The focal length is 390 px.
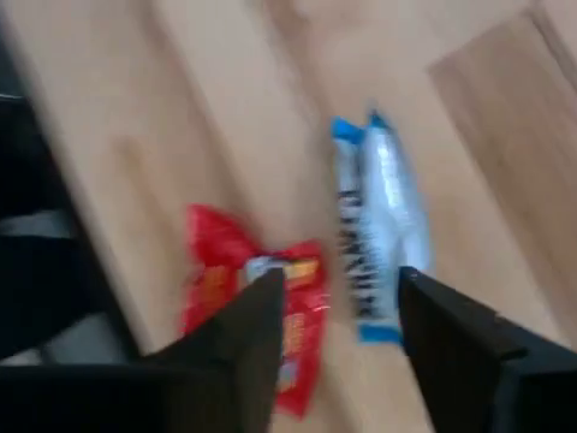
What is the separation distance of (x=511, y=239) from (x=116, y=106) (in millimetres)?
185

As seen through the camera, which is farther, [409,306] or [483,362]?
[409,306]

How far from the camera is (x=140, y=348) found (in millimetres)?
209

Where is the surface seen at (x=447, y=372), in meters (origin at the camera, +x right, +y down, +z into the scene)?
(0.031, 0.030, 0.074)

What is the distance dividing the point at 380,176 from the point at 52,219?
192 millimetres

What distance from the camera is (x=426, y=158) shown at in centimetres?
13.8

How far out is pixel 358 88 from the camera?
0.14 metres

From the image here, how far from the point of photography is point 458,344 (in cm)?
7.0

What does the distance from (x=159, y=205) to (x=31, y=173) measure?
8.6 cm

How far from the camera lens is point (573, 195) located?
120 mm

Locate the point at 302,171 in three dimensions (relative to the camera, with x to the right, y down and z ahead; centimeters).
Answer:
(0.6, -1.8, 15.9)

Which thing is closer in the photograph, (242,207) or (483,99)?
(483,99)

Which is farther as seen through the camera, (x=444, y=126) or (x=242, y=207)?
(x=242, y=207)

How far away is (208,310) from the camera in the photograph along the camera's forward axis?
173mm

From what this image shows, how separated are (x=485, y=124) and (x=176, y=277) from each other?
150mm

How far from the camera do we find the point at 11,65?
0.22 meters

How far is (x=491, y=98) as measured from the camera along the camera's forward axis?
0.13 m

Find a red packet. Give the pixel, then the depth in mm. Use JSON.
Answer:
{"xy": [299, 321], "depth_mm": 159}
